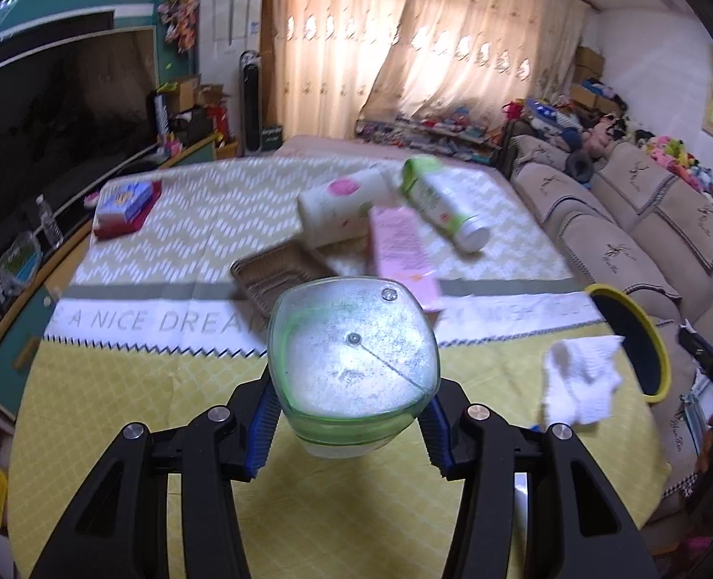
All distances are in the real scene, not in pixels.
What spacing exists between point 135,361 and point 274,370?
17.4 cm

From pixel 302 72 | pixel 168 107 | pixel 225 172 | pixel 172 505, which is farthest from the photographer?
pixel 302 72

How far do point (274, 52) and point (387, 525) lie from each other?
9.960ft

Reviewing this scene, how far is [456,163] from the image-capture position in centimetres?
211.1

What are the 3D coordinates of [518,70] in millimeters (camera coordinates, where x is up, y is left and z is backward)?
(2000, -1527, -1866)

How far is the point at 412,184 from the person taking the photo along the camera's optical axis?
1.169 ft

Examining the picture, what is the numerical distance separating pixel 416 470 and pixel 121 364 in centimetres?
21.7

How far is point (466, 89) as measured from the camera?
214.5 cm

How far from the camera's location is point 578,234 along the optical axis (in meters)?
1.144

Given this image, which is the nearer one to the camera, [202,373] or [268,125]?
[202,373]

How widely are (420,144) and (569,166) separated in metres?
1.250

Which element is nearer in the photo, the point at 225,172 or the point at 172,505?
the point at 172,505

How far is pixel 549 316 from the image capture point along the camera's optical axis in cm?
25.5

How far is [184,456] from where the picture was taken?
2.09 inches

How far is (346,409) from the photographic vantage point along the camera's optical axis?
6.9 centimetres

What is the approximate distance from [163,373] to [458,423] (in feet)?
0.625

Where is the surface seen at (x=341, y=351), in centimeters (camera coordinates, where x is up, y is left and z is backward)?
(-1.6, 0.4, -7.7)

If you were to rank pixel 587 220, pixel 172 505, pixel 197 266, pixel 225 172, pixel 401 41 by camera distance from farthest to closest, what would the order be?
1. pixel 401 41
2. pixel 587 220
3. pixel 225 172
4. pixel 197 266
5. pixel 172 505

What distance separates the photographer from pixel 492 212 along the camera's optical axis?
380 mm

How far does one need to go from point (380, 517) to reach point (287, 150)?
2.318 meters

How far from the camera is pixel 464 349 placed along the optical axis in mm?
218

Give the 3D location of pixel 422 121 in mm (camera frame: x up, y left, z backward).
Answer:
(1506, -610, -2322)

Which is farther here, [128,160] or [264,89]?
[264,89]
